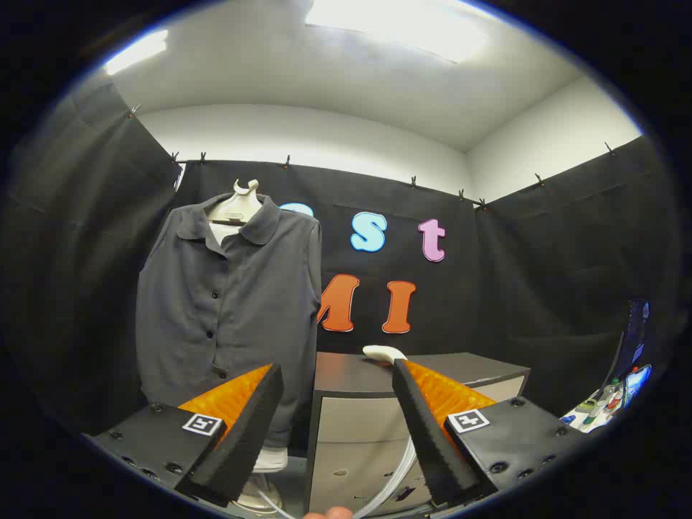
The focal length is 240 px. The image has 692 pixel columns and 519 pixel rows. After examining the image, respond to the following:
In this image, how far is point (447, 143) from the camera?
8.047ft

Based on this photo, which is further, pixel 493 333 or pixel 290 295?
pixel 493 333

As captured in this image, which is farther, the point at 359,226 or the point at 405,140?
the point at 405,140

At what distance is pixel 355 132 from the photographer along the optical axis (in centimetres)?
216.5

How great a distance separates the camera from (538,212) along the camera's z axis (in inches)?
41.61

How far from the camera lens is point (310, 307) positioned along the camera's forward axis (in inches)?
18.00

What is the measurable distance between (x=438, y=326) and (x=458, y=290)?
0.942 feet

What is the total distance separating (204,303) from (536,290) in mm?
1495

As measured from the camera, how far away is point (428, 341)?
1218mm

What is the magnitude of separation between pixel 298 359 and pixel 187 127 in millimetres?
2814

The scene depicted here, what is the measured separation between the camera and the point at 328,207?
4.232 feet

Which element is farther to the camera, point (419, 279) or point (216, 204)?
point (419, 279)

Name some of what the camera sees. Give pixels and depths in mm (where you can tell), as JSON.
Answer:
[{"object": "clear hose", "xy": [401, 473]}, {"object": "dark cabinet", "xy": [448, 366], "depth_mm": 547}, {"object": "pale mannequin stand", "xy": [241, 203], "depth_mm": 550}, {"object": "dark grey button-up shirt", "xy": [228, 310], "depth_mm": 437}]

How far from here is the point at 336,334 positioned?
113.8cm

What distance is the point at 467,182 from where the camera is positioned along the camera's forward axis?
2.376m

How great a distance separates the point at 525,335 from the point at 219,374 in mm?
1434

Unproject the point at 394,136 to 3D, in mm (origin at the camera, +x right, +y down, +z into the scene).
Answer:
(553, -1590, 2286)

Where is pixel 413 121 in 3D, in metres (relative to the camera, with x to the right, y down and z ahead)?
(0.785, -1.836, 2.207)
